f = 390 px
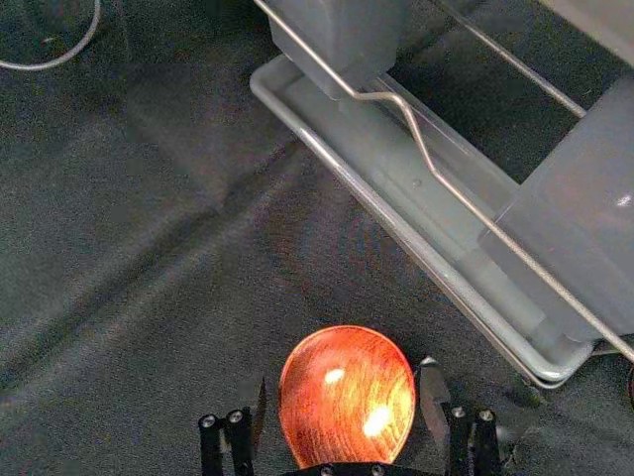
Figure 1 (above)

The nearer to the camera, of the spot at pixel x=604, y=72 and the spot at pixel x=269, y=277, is the spot at pixel x=269, y=277.
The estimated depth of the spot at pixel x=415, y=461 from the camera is 18.1 cm.
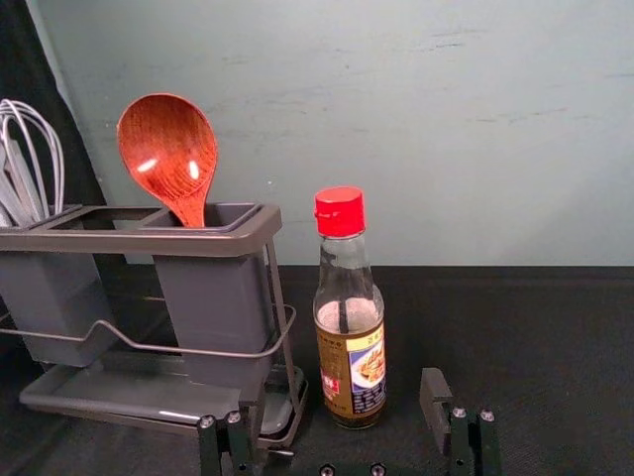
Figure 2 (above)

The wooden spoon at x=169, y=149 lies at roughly 25.9 cm from the camera.
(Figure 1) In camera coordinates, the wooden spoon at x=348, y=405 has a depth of 16.6 cm.
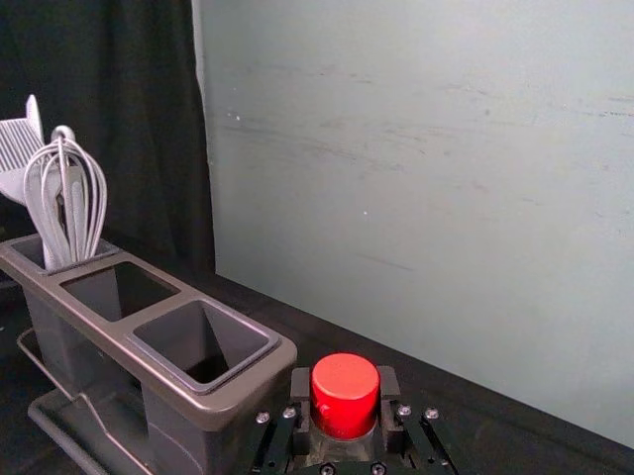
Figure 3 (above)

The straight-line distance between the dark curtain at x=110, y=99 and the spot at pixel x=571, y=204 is 84.9 cm.
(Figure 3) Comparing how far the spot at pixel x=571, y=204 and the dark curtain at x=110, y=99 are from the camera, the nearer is the spot at pixel x=571, y=204.
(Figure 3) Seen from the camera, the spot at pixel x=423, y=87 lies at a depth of 63.4 cm.
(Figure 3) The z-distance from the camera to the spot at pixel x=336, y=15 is 67.1 cm.
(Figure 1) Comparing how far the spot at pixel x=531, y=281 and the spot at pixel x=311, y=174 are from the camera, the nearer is the spot at pixel x=531, y=281.
